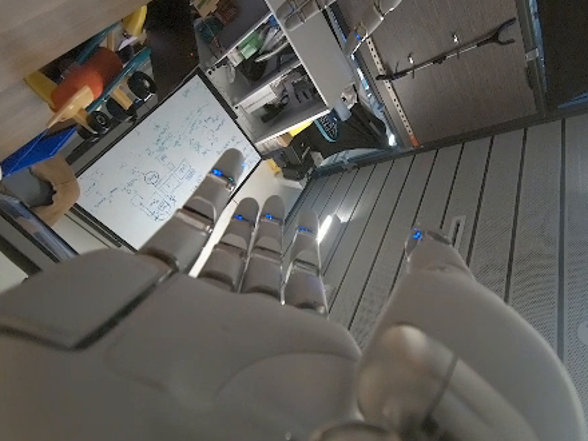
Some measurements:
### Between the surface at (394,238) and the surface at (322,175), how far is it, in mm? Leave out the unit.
1187

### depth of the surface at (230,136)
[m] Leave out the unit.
2.155

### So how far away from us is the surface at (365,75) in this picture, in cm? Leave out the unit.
192.4

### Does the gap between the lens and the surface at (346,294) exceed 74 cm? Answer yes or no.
yes

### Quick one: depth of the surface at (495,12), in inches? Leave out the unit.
54.5

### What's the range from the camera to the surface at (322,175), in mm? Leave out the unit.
2836

